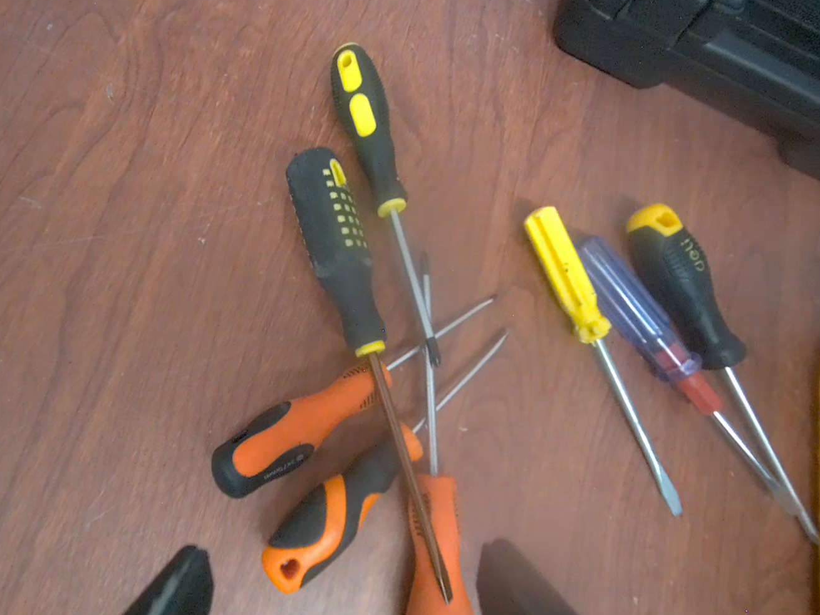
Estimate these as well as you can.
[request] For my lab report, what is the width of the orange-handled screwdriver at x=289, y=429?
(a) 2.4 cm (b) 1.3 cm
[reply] (a) 2.4 cm
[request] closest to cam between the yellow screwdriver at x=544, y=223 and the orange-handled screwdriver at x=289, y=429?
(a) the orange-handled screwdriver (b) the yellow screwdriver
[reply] (a) the orange-handled screwdriver
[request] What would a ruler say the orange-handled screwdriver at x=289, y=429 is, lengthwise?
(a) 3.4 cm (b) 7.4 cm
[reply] (b) 7.4 cm
